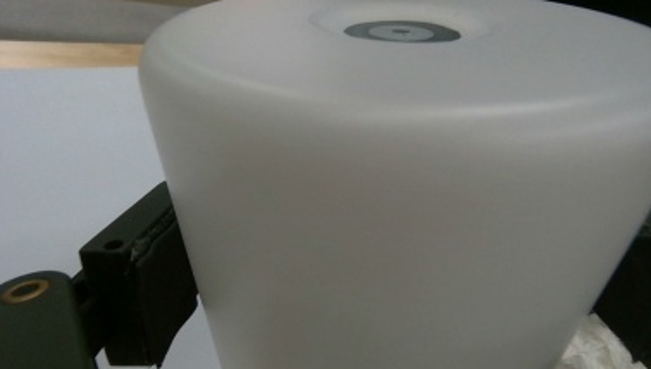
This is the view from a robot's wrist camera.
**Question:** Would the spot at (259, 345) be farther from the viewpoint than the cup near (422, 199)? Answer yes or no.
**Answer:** yes

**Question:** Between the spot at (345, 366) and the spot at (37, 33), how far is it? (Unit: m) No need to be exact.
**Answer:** 1.91

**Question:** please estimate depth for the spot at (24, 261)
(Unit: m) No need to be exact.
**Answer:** 0.19

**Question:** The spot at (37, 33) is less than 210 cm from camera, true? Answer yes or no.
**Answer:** yes

